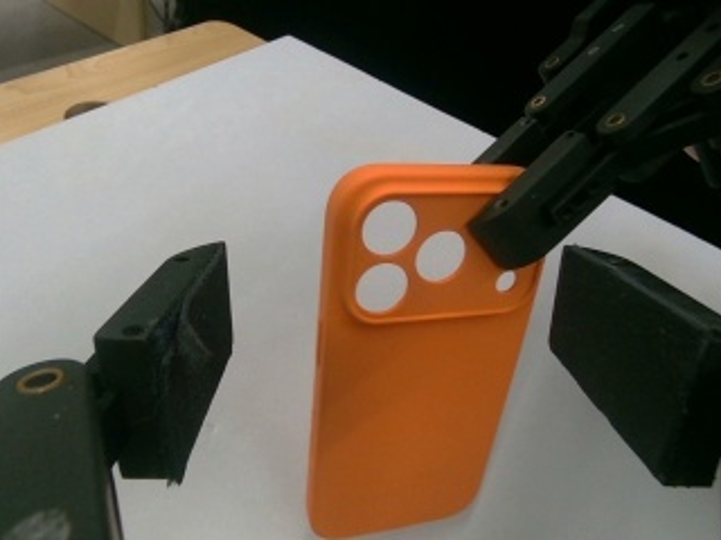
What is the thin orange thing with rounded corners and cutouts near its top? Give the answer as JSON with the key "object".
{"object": "phone case"}
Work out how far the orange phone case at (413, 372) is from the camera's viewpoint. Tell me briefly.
Close to 16.5 cm.
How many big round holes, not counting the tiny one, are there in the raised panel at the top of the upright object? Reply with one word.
Three
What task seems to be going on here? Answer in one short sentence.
Robot grippers seem to be handling a phone case, perhaps passing it from one to the other.
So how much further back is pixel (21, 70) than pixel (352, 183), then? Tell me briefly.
About 142.4 cm further away.
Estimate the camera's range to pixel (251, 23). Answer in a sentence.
Pixel (251, 23) sits about 129.5 cm away.
